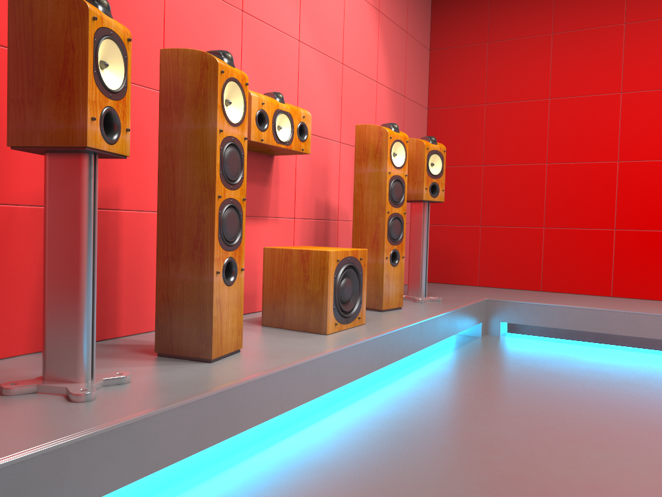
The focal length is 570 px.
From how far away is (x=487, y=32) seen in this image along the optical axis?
468 cm

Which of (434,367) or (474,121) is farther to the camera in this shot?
(474,121)

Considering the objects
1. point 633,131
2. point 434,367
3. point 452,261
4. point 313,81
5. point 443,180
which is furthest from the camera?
point 452,261

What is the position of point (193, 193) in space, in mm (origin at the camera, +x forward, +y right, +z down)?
(1897, -455, -181)

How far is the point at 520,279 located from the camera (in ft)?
15.0

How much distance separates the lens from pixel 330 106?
11.7 feet

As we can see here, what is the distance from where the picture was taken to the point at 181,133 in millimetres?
1907

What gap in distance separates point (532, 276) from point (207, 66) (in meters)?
3.43

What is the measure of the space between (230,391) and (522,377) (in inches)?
67.5

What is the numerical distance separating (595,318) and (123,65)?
3132 millimetres

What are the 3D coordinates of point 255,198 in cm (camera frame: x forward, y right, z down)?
(296, -39, -26)

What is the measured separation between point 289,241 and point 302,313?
82 centimetres

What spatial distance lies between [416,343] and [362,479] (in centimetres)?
128

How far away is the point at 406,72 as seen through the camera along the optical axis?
14.9 feet

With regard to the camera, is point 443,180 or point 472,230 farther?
point 472,230

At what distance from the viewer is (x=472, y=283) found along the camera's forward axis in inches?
188

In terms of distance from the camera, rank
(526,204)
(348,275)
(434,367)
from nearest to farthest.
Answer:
(348,275), (434,367), (526,204)

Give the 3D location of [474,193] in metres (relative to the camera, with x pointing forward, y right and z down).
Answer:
(4.76, 1.19, -0.46)

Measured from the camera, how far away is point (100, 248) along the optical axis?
7.09 feet

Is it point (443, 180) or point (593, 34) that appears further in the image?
point (593, 34)

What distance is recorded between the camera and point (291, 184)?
3235mm

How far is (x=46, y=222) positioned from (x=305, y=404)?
121 centimetres

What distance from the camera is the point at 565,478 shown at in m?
1.67
